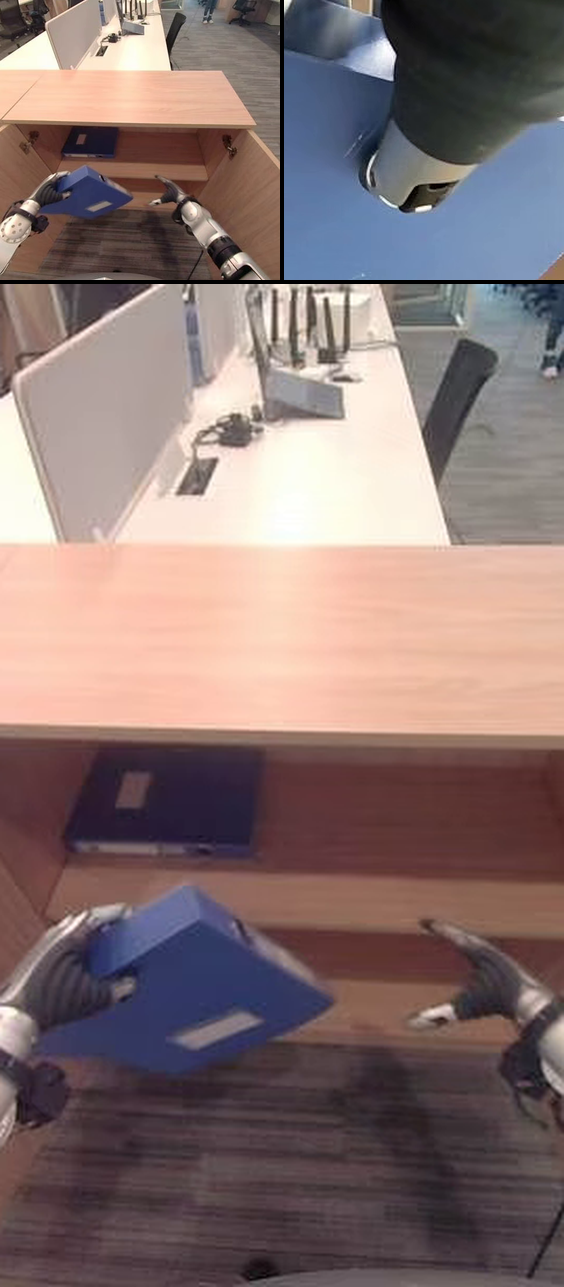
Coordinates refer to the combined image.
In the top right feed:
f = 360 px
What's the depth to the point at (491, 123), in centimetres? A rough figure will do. 7
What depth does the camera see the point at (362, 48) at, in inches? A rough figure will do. 4
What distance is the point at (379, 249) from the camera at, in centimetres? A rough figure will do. 15
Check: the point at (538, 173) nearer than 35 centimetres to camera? Yep
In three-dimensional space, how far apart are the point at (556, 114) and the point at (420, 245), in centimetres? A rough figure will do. 10
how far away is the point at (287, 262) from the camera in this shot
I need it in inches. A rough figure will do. 5
